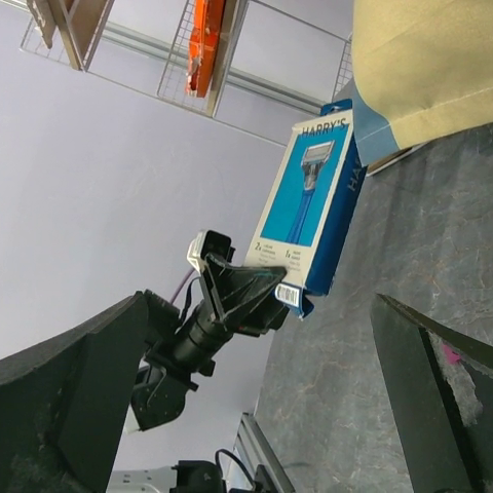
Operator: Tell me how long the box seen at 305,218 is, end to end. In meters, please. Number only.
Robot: 0.224
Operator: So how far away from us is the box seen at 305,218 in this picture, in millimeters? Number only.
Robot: 417
